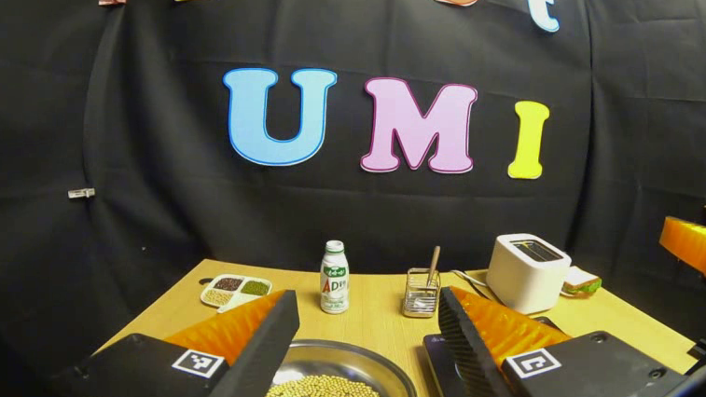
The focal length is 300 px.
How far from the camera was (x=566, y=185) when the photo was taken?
884 millimetres

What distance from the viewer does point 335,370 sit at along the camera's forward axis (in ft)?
1.492

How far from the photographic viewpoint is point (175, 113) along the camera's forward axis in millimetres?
759

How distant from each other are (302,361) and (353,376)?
96 millimetres

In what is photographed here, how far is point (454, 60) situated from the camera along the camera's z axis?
777 mm

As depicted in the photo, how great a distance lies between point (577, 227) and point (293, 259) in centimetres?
103.6

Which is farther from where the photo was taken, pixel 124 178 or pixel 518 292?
pixel 124 178

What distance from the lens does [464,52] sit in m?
0.771

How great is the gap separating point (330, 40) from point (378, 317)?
33.55 inches

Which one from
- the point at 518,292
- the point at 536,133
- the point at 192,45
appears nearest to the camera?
the point at 518,292

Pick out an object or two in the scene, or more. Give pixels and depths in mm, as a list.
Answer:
- cooktop (442, 373): 389 mm
- utensil (422, 292): 632 mm
- wooden table (375, 318): 637 mm
- white toaster (529, 271): 538 mm
- small bottle (334, 278): 620 mm
- divided dish (235, 290): 678 mm

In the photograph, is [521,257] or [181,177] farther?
[181,177]

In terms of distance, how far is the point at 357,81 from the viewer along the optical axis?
79.6cm

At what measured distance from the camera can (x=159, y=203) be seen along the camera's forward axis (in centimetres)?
81.3

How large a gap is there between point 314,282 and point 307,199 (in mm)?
275

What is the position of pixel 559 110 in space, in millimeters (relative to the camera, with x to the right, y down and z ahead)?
(720, -321, 817)

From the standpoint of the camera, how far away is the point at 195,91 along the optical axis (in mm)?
772

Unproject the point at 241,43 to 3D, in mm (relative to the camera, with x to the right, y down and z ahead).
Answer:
(-350, -519, 745)
